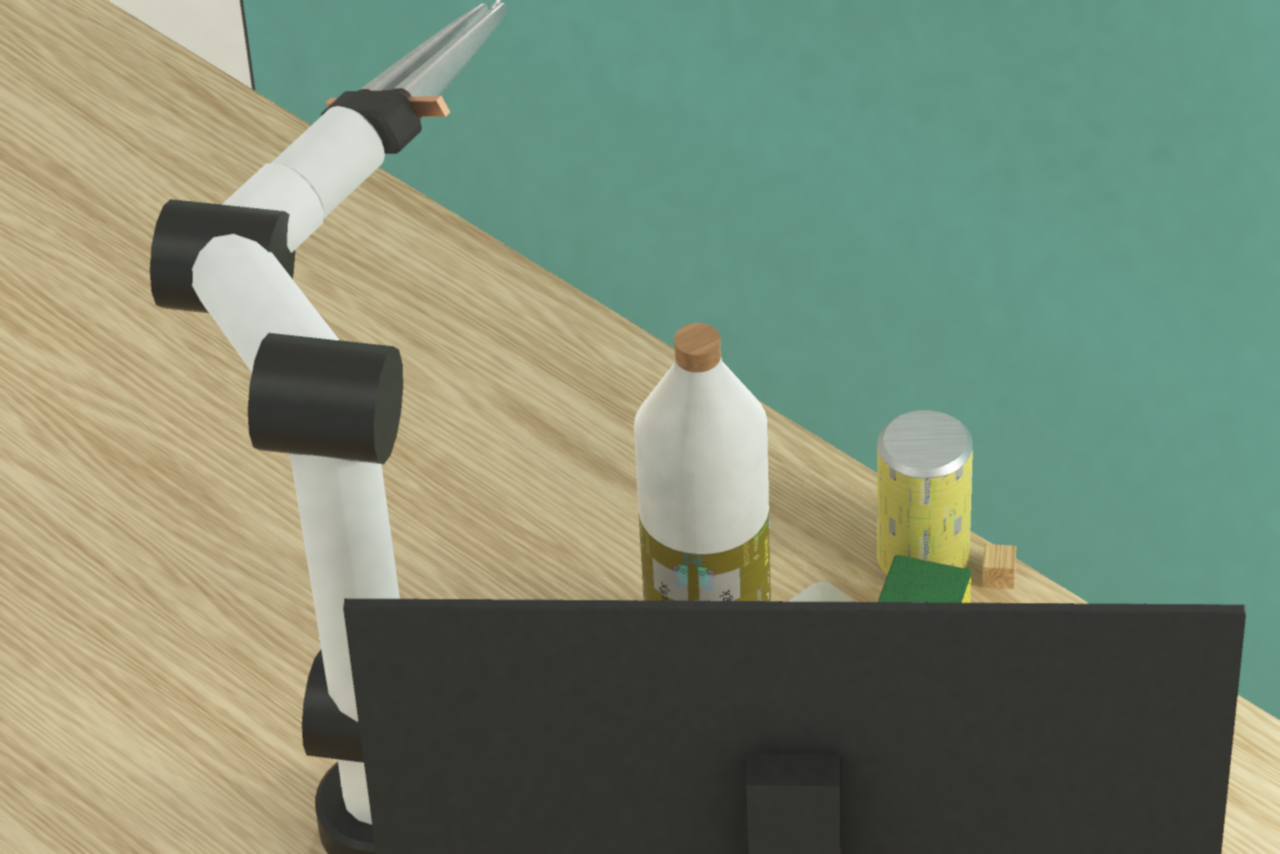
Q: What's the camera's distance to the can at pixel (x=924, y=489), in feet? A rough figure will do.
A: 9 ft.
Q: hey which is further back, the block at pixel (x=999, y=566) or point (x=890, y=671)
A: The block at pixel (x=999, y=566).
Q: What's the front-to-back distance from the bottle at pixel (x=702, y=480) to point (x=871, y=205), relative to the camera, in feet? A rough figure will do.
A: 2 ft.
Q: What's the camera depth reading for point (x=897, y=549), in feet? A rough figure will do.
A: 9 ft.
Q: Distance of point (x=293, y=228) from the lens, in feet? A rough figure will do.
A: 9 ft.
Q: Please tell me whether point (x=897, y=432) or point (x=1052, y=767) is farther from the camera.
A: Point (x=897, y=432).
